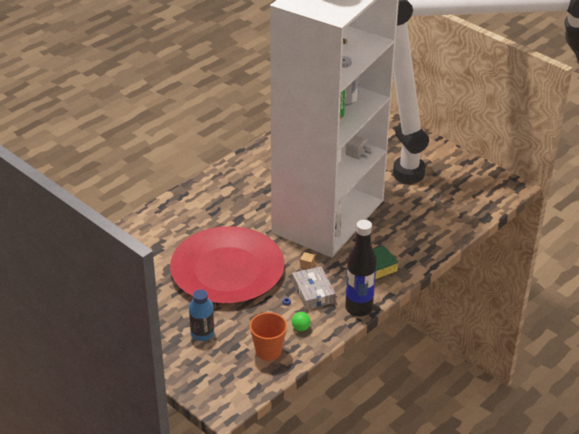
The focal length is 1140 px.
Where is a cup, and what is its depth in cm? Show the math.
Pixel: (268, 335)
Opposite edges: (268, 312), (268, 360)
Span in the image = 360 - 312 = 48 px
Physical span: about 9.7 cm
Depth = focal length * physical span / span in the image = 1140 * 9.7 / 48 = 230.4 cm
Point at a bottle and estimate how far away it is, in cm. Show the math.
Pixel: (361, 273)
Opposite edges: (347, 267), (375, 269)
Span in the image = sqrt((375 - 347)^2 + (269 - 267)^2) = 28 px
Physical span: about 5.7 cm
Depth = focal length * physical span / span in the image = 1140 * 5.7 / 28 = 232.1 cm
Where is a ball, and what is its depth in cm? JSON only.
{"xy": [301, 321], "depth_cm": 237.6}
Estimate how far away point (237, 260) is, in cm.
256.5
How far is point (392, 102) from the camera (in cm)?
301.3
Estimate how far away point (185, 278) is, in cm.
250.5
